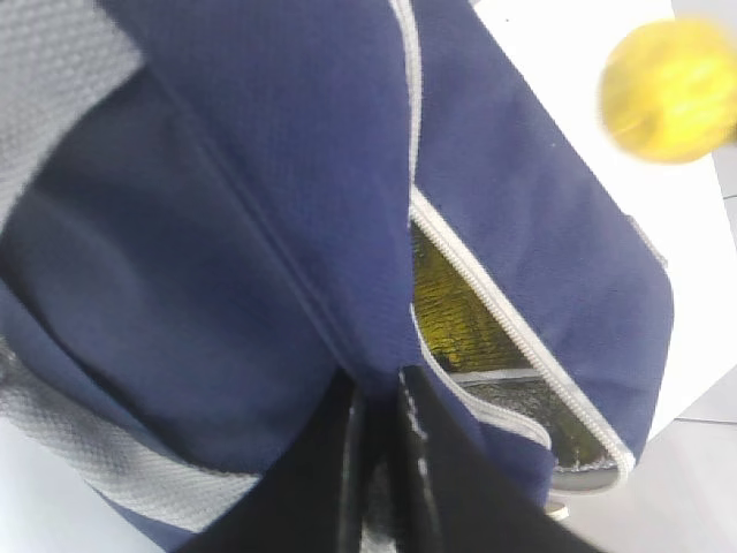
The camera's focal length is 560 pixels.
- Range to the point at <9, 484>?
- Approx. 23.5 cm.
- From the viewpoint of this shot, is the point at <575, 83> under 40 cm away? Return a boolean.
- False
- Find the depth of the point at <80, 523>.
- Approx. 24.9 cm.
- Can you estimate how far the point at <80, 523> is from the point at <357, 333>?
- Approx. 22.2 cm.
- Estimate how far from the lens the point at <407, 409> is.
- Approx. 9.7 cm.
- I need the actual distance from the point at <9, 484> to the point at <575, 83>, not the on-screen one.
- Approx. 52.6 cm.
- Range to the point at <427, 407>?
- Approx. 9.7 cm.
